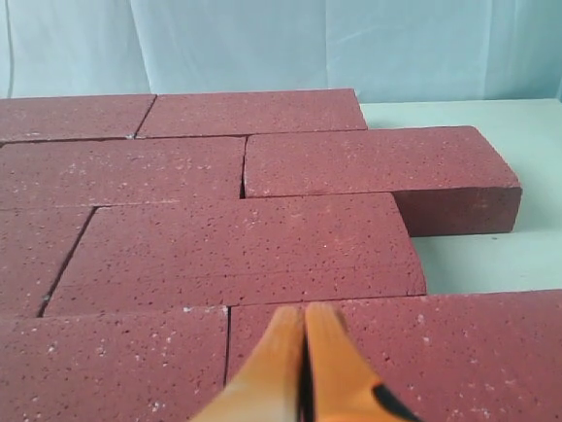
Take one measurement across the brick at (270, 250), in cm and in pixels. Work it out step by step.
Physical span ~ 23.5 cm
Edge pixels: (70, 261), (411, 243)
Span in the image = sqrt((411 - 70)**2 + (261 - 243)**2) = 341 px
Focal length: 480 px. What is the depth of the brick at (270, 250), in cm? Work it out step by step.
Distance = focal length * physical span / span in the image = 480 * 23.5 / 341 = 33.1 cm
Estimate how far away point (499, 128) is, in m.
0.600
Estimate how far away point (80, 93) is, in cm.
67.8
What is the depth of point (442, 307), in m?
0.286
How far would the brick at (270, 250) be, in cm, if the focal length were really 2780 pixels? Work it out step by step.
Distance = focal length * physical span / span in the image = 2780 * 23.5 / 341 = 191.6 cm
